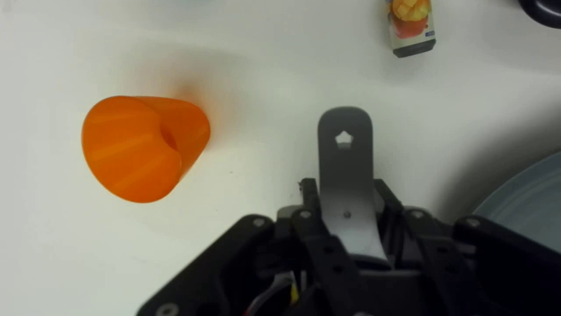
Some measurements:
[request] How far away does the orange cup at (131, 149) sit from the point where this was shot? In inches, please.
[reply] The distance from the camera to the orange cup at (131, 149) is 10.7 in.
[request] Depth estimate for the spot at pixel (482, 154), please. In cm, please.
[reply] From the lens, the spot at pixel (482, 154) is about 24.9 cm away.
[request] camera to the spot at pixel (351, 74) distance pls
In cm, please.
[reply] The distance from the camera to the spot at pixel (351, 74) is 25.2 cm.
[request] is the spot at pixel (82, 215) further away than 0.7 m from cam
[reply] no
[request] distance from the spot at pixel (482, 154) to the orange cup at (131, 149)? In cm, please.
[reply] In the real scene, the spot at pixel (482, 154) and the orange cup at (131, 149) are separated by 28.3 cm, point to point.
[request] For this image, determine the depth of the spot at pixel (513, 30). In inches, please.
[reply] In this image, the depth of the spot at pixel (513, 30) is roughly 8.7 in.
